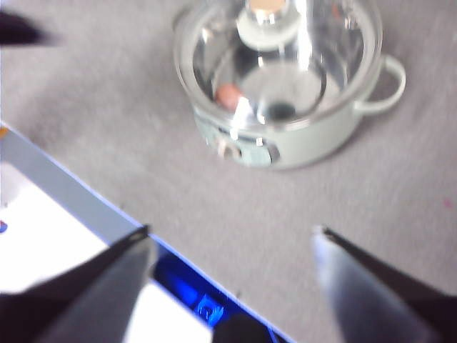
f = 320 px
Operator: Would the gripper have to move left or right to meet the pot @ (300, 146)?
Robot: Right.
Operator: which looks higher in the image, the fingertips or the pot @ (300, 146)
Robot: The pot @ (300, 146).
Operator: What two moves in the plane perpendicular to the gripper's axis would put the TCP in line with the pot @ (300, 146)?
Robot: Right by 7.9 cm / down by 3.9 cm.
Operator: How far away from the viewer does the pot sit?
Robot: 38.0 cm.
